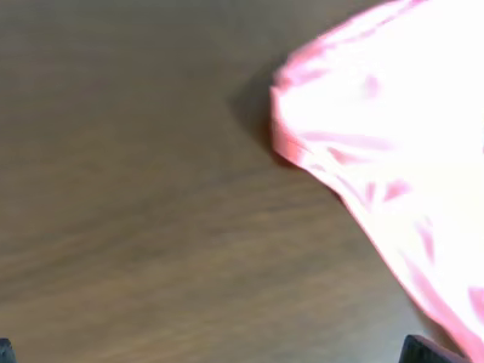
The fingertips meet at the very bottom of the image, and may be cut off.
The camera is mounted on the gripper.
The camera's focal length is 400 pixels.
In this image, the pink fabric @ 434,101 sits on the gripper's right.
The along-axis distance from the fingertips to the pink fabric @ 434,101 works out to 0.358 meters.
